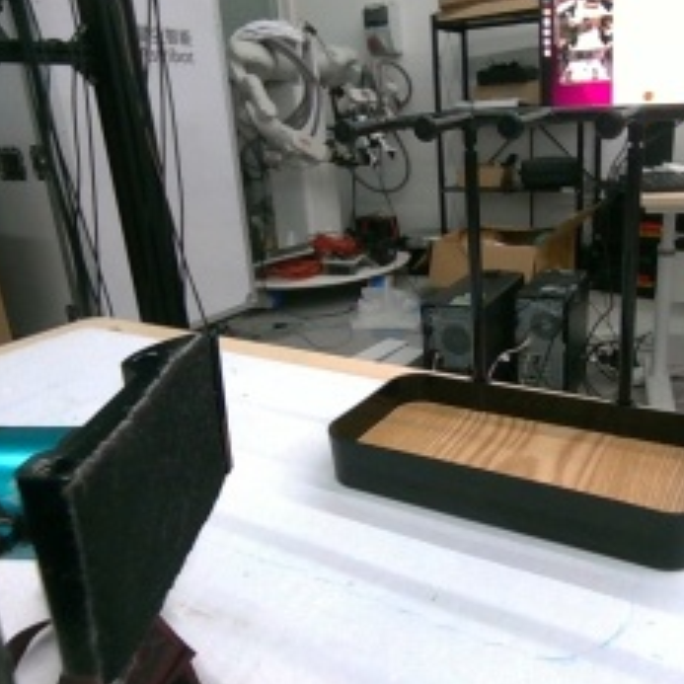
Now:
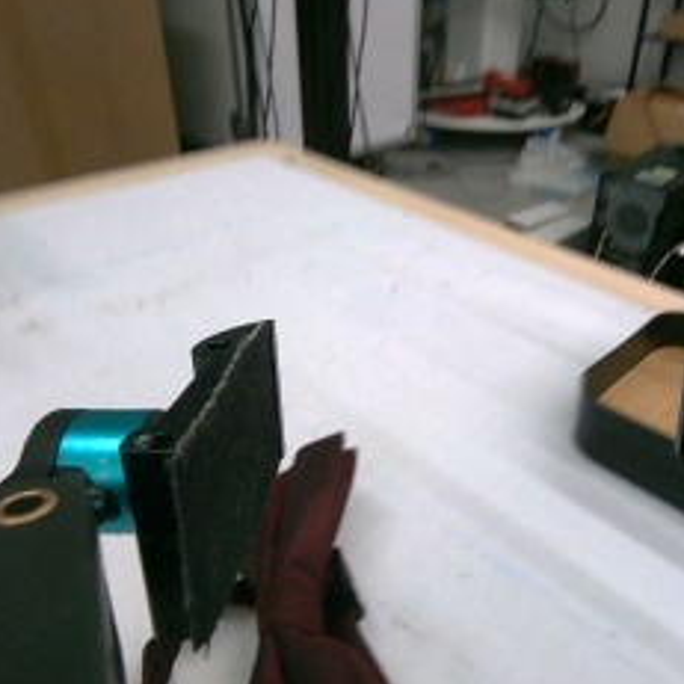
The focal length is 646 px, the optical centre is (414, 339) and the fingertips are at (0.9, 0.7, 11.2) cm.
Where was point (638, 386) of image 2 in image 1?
[390, 433]
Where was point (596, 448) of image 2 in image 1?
[354, 478]
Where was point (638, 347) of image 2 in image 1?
[379, 405]
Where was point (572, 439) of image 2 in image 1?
[335, 476]
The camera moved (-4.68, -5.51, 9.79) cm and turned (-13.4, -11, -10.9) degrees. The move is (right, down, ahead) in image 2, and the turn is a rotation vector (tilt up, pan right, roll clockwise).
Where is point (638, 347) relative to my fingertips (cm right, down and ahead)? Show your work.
Same point in image 1: (379, 405)
Lens distortion: small
Corrected for the turn = (379, 405) rotated by (13.4, 11, 10.9) degrees = (506, 258)
Parallax in x = 506 − 638 = -132 px
Pixels from centre = 506 − 414 = 92 px
Depth = (focal length × move right − pixels from centre × move ahead) ÷ parallax = (646 × (-4.68) − 92 × 9.79) ÷ (-132) = (-3023.28 − 900.68) ÷ (-132) = -3923.96 ÷ (-132) = 29.7 cm
Right of the camera = (x − centre x) × depth ÷ focal length = (638 − 414) × 29.7 ÷ 646 = 10.3 cm
Down from the camera = (y − centre y) × depth ÷ focal length = (347 − 339) × 29.7 ÷ 646 = 0.4 cm
Offset = (right, down, depth) − fingertips = (10.3, 0.4, 29.7) − (0.9, 0.7, 11.2) = (9.4, -0.3, 18.5) cm
Would the fingertips close on that exact spot? no
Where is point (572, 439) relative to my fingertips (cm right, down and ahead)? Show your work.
Same point in image 1: (335, 476)
Lens distortion: small
Corrected for the turn = (335, 476) rotated by (13.4, 11, 10.9) degrees = (450, 318)
Parallax in x = 450 − 572 = -122 px
Pixels from centre = 450 − 414 = 36 px
Depth = (focal length × move right − pixels from centre × move ahead) ÷ parallax = (646 × (-4.68) − 36 × 9.79) ÷ (-122) = (-3023.28 − 352.44) ÷ (-122) = -3375.72 ÷ (-122) = 27.7 cm
Right of the camera = (x − centre x) × depth ÷ focal length = (572 − 414) × 27.7 ÷ 646 = 6.8 cm
Down from the camera = (y − centre y) × depth ÷ focal length = (439 − 339) × 27.7 ÷ 646 = 4.3 cm
Offset = (right, down, depth) − fingertips = (6.8, 4.3, 27.7) − (0.9, 0.7, 11.2) = (5.9, 3.6, 16.5) cm
Would the fingertips close on that exact spot? no
